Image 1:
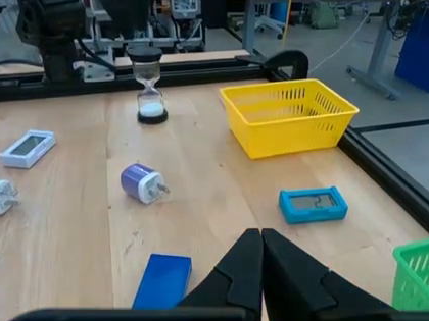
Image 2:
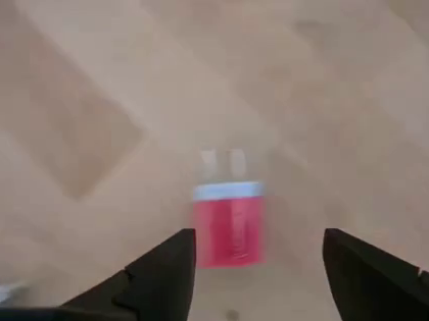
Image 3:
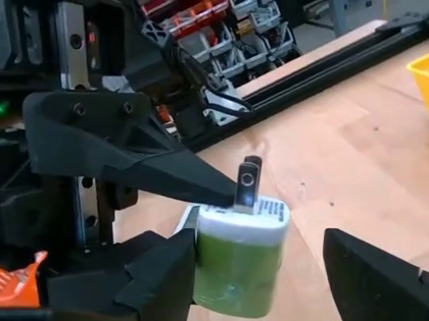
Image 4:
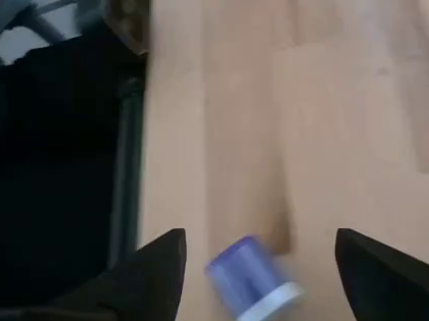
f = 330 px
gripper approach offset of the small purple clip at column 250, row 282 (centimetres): 3
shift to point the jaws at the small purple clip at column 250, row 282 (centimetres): left 0; down 4
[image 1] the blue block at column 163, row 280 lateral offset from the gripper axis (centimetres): left 6
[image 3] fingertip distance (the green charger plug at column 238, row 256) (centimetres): 1
